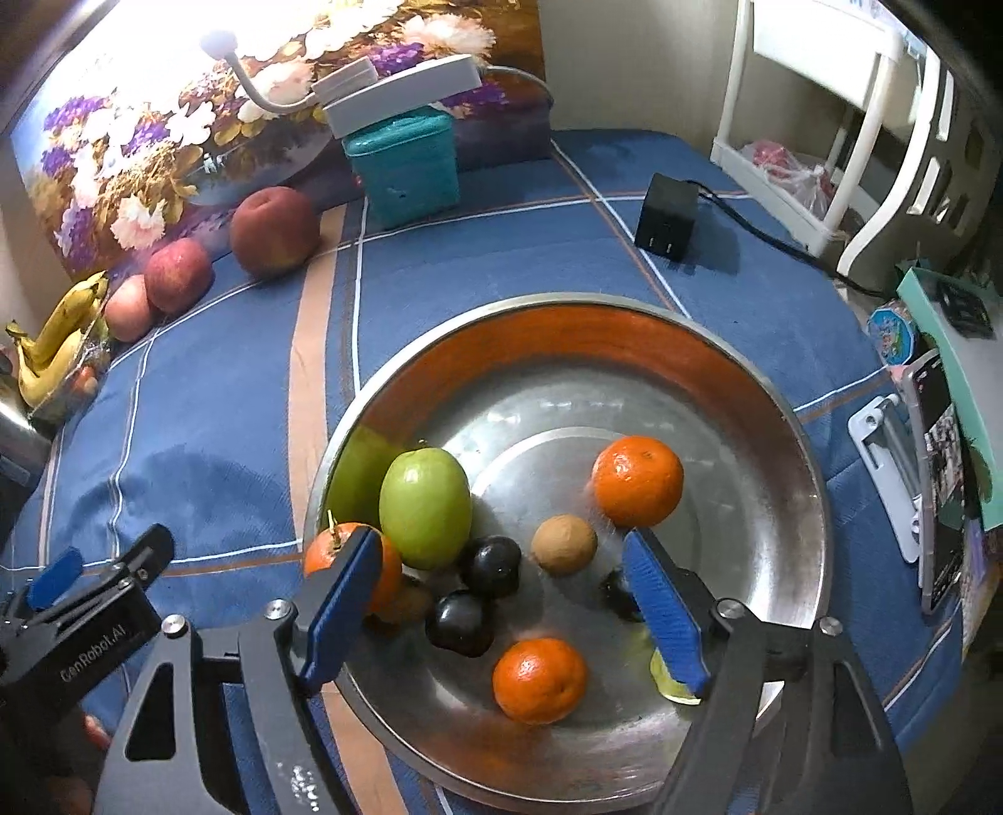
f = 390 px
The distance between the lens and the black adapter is 22 centimetres.
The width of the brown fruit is 3 centimetres.
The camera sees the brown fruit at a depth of 15 centimetres.
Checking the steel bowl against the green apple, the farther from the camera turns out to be the steel bowl.
